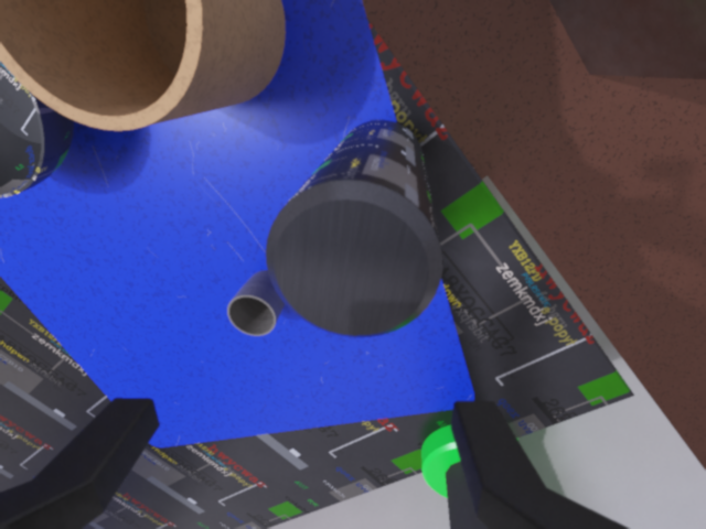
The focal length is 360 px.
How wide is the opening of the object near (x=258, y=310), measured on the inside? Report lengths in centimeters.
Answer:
About 3.1 centimeters.
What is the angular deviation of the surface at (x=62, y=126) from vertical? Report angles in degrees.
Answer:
About 15 deg.
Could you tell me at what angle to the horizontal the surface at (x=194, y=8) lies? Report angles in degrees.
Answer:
About 0 deg.
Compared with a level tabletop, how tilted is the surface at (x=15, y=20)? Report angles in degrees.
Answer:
About 90 deg.
